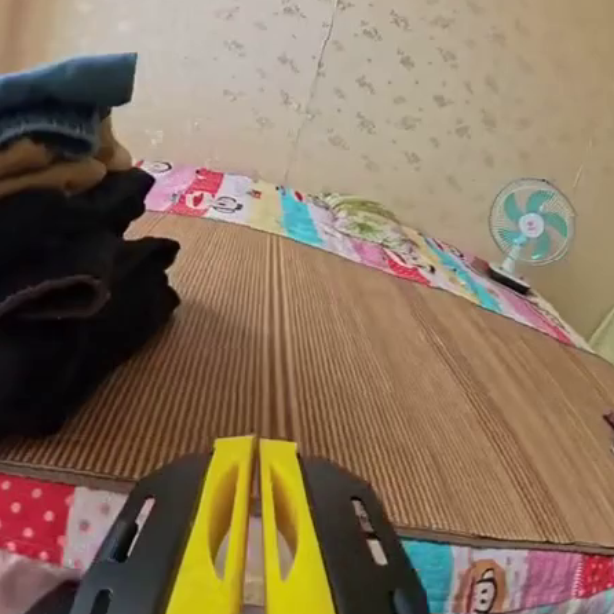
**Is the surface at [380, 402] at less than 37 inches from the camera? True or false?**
true

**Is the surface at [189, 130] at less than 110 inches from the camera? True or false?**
true

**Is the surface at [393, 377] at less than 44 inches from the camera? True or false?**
true

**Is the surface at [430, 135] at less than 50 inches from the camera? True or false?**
false

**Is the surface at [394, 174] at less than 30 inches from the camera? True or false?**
false

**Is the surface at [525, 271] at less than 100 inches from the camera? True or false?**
true

